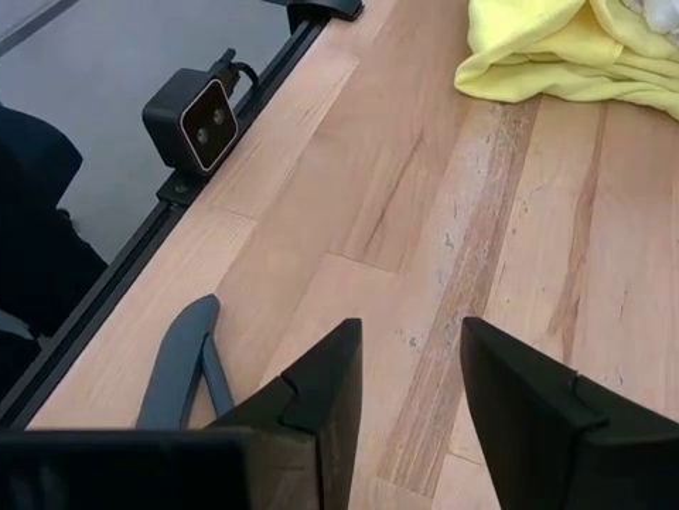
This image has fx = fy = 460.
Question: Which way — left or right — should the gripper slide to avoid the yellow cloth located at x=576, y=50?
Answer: left

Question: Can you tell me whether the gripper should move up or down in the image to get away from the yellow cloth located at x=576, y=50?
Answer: down

